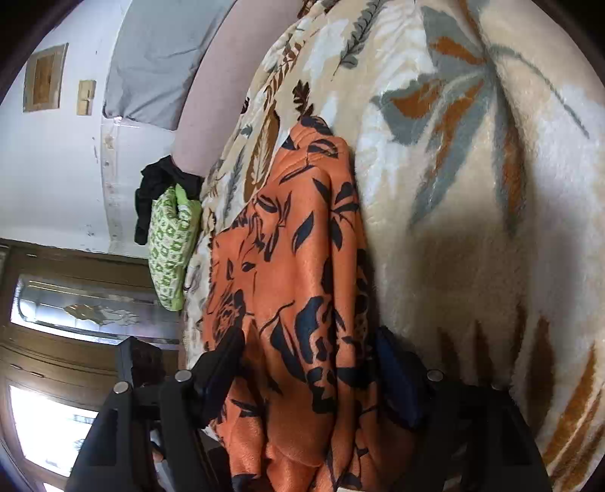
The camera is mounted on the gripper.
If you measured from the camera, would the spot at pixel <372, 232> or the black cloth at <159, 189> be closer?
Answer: The spot at pixel <372, 232> sits closer.
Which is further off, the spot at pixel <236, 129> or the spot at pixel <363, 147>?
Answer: The more distant is the spot at pixel <236, 129>.
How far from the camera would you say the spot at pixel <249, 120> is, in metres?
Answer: Somewhere near 0.428 m.
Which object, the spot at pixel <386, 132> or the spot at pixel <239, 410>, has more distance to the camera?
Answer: The spot at pixel <386, 132> lies farther out.
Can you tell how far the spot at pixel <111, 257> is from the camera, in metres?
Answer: Roughly 1.138 m from the viewpoint.
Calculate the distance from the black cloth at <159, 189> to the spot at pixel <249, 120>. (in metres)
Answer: Just about 0.493 m.
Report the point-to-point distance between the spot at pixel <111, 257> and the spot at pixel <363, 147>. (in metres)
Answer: approx 1.668 m
